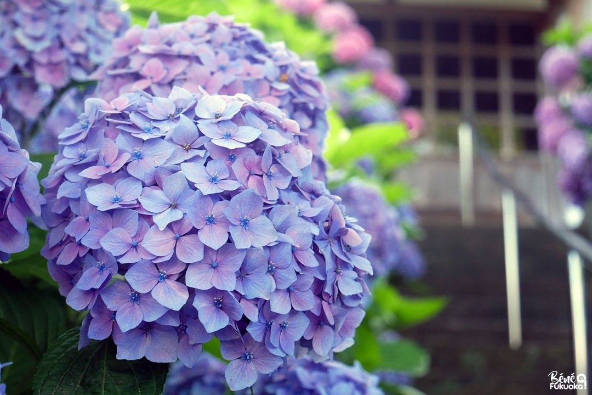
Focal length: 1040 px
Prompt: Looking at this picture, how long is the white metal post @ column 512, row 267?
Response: 75 centimeters

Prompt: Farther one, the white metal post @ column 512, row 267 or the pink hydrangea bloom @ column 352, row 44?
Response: the white metal post

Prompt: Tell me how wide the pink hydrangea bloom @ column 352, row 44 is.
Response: 15 centimeters

